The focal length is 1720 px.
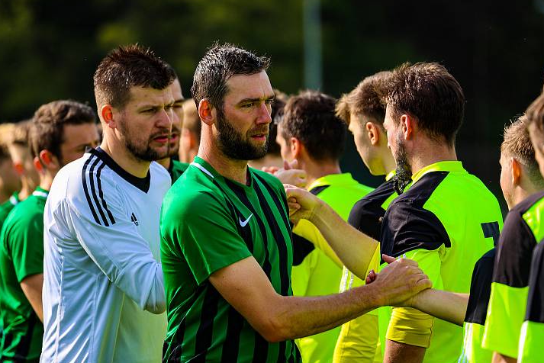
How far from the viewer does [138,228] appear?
802 cm

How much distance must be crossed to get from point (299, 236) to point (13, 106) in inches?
2122

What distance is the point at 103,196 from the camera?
25.6 ft

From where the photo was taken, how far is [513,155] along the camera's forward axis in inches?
278

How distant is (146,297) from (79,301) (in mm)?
635

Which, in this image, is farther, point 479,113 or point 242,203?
point 479,113

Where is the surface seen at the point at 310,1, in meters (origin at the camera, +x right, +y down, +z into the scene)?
(1.28, -6.05, 57.69)

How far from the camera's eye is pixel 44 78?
63.6 metres

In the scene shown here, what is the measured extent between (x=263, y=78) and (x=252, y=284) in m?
1.06

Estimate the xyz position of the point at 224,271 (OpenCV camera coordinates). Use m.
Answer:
(-0.17, 0.33, 6.29)

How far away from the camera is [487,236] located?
7.35m

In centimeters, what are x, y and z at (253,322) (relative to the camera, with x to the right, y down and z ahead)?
(-7, 52, 633)

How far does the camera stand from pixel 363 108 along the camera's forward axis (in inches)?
379

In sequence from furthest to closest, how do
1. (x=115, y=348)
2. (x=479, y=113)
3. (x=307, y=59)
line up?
1. (x=307, y=59)
2. (x=479, y=113)
3. (x=115, y=348)

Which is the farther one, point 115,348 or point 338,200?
point 338,200

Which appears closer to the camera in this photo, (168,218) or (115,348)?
(168,218)

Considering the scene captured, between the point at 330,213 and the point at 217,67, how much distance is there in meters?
1.35

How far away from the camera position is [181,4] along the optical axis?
6672 centimetres

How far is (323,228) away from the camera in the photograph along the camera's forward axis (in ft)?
26.4

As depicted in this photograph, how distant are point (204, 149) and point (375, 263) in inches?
58.1

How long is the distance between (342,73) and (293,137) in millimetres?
55090

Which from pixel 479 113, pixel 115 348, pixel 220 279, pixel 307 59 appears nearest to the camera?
pixel 220 279

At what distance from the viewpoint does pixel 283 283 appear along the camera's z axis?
6.81 meters
